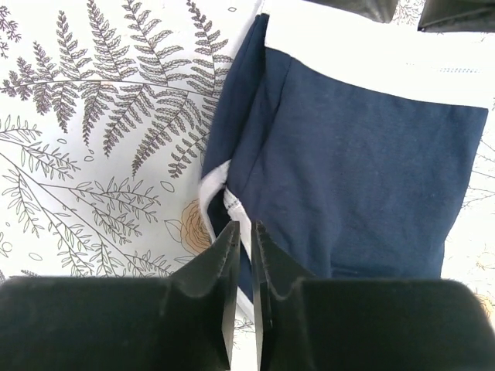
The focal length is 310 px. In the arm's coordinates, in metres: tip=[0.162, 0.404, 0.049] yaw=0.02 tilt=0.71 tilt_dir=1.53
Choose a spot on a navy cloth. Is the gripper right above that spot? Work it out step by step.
Navy cloth: at (353, 173)
Where the gripper would land: (243, 218)
Error right in the picture ≈ 0.061 m
Error up in the picture ≈ 0.023 m
Picture right, in the arm's axes = (cos(yaw), sin(yaw)) = (cos(0.02), sin(0.02)) = (1.000, 0.020)
Picture up, in the arm's axes = (-sin(yaw), cos(yaw)) = (-0.020, 1.000)
Move = error right * picture right + error up * picture up = 0.061 * (1.000, 0.020) + 0.023 * (-0.020, 1.000) = (0.061, 0.024) m
New position = tip + move = (0.162, 0.404) + (0.061, 0.024) = (0.223, 0.428) m
Length of the move = sqrt(0.061^2 + 0.024^2) = 0.066 m
Lined up (within 0.02 m)? 0.066 >= 0.02, so no
